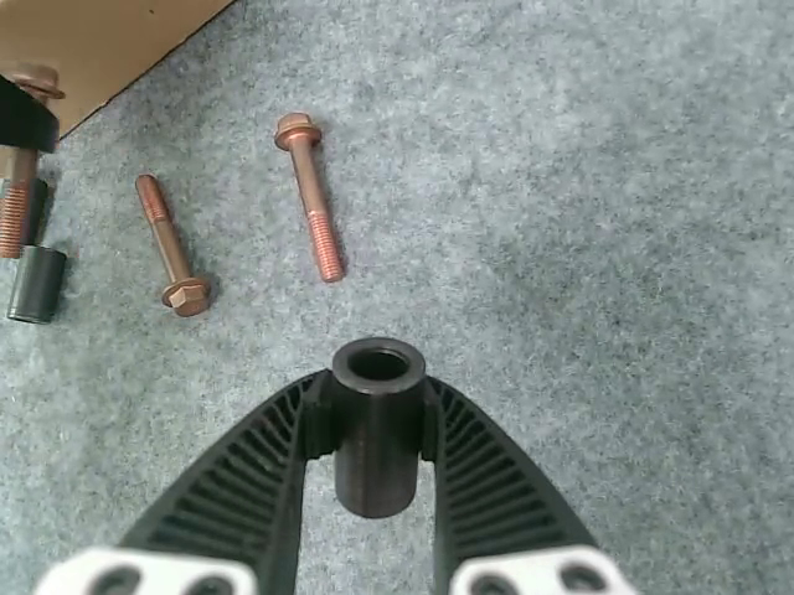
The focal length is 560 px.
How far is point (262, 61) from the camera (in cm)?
27.1
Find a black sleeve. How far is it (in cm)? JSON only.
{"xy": [375, 434], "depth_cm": 11.7}
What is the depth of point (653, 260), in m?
0.210
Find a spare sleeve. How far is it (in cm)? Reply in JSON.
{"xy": [36, 283], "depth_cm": 25.4}
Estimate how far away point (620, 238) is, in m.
0.214
